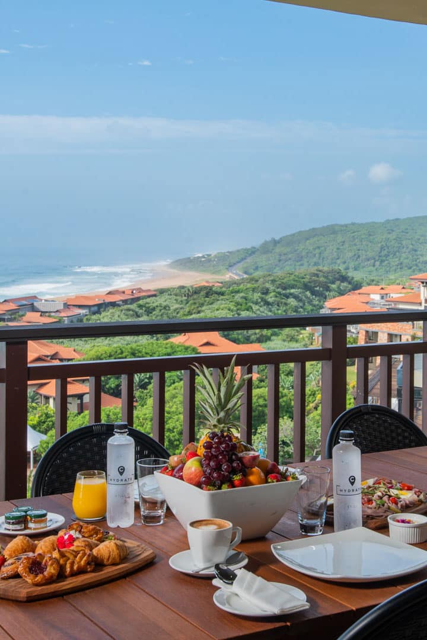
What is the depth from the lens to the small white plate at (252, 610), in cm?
92.1
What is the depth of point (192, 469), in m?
1.146
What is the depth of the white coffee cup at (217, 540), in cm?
103.6
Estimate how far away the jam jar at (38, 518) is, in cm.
122.2
